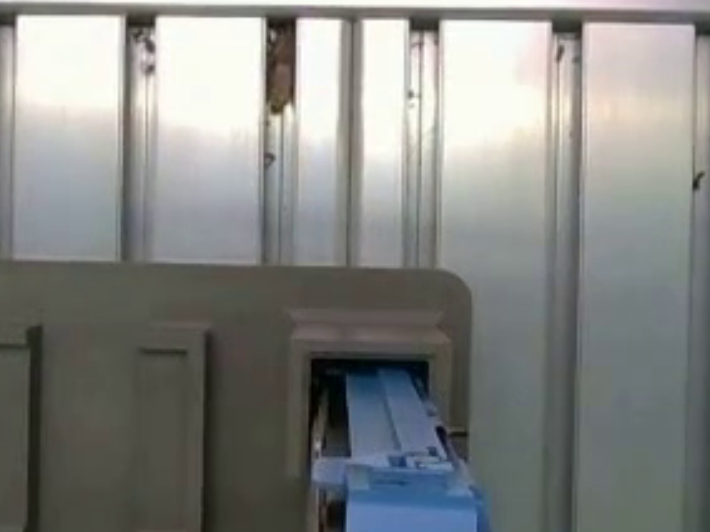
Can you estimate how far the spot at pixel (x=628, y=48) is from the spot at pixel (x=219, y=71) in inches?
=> 4.5
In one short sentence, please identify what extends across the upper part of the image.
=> It is a shiny metal surface with parallel grooves.
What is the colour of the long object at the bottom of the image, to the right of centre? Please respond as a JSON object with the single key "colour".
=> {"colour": "blue"}
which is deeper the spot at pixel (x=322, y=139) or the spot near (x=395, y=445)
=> spot at pixel (x=322, y=139)
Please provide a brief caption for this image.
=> Grey plate and blue object on grooved metal
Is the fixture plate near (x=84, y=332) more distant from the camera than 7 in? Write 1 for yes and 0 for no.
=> 1
